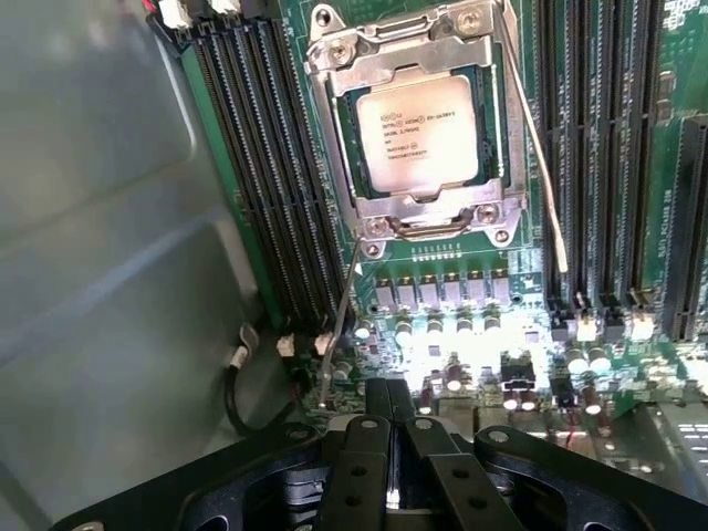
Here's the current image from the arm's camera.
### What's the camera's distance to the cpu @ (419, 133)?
166 millimeters

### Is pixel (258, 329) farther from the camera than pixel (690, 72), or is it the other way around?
pixel (258, 329)

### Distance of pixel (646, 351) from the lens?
197 millimeters

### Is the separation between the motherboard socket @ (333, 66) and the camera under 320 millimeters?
yes

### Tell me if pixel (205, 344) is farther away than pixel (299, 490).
yes

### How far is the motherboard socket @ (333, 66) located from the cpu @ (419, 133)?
41 millimeters

